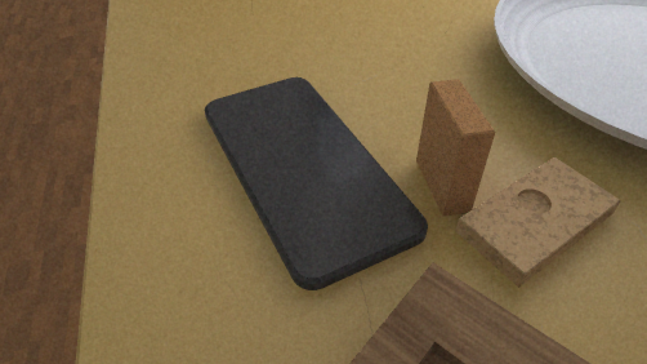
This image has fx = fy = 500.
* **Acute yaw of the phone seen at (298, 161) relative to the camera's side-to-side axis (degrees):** 63
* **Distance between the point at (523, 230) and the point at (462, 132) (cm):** 6
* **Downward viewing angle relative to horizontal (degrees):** 47
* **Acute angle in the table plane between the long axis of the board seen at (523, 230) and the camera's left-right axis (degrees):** 35
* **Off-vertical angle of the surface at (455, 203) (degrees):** 0
